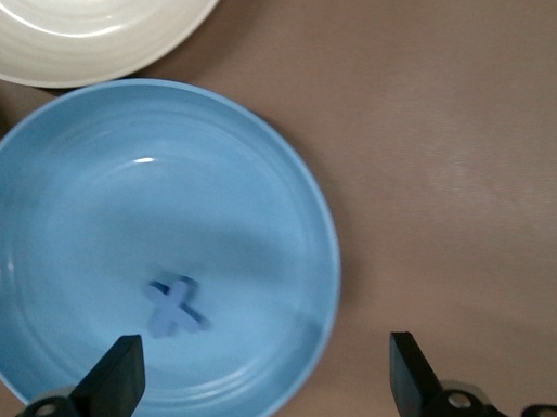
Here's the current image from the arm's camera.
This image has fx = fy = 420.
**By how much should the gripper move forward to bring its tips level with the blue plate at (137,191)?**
7.8 centimeters

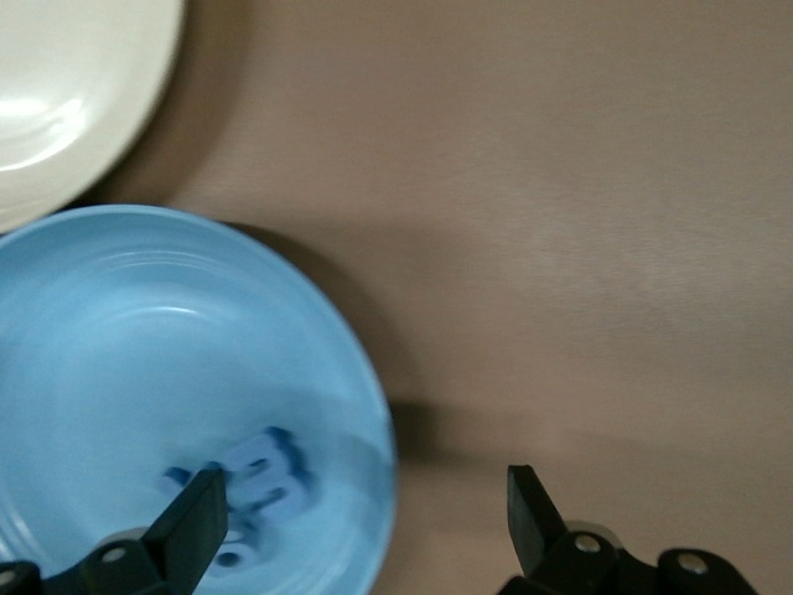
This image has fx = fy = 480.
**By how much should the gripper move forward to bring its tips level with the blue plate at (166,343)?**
4.0 centimeters

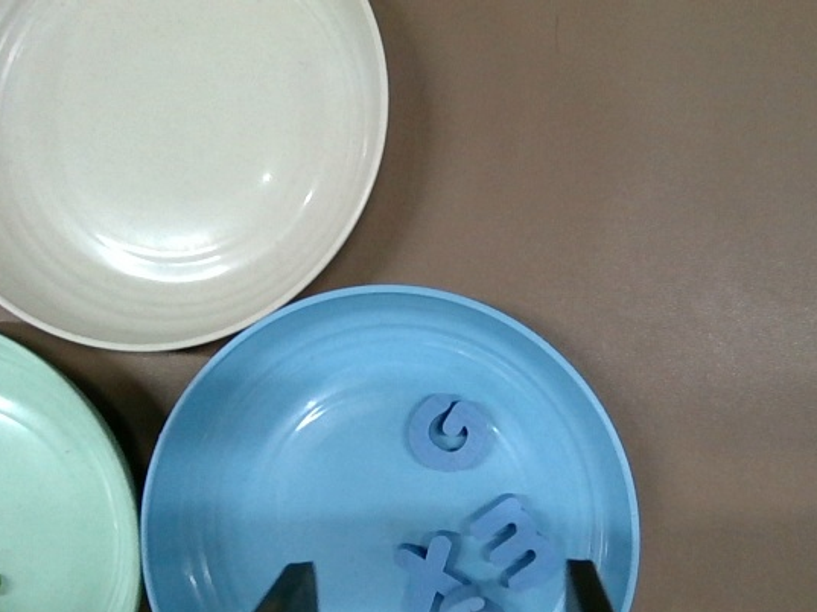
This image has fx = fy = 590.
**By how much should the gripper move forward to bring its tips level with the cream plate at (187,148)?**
11.3 centimeters

